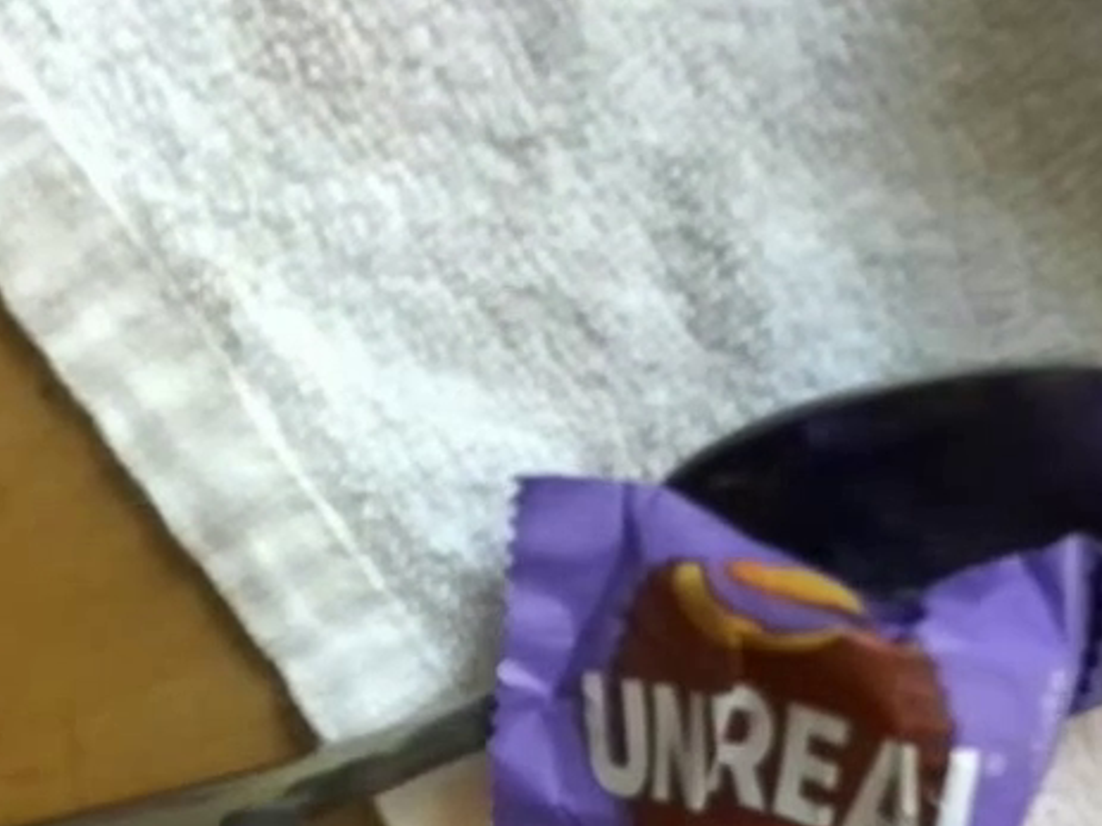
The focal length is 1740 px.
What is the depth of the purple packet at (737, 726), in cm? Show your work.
Physical span ≈ 5.1 cm
Edges: (496, 700), (1045, 761)
Span in the image = √((1045 - 496)² + (761 - 700)²) = 552 px
Distance = focal length · physical span / span in the image = 1740 · 5.1 / 552 = 16.1 cm
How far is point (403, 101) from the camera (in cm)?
17.4
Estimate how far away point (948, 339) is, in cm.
17.3
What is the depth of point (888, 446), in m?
0.160
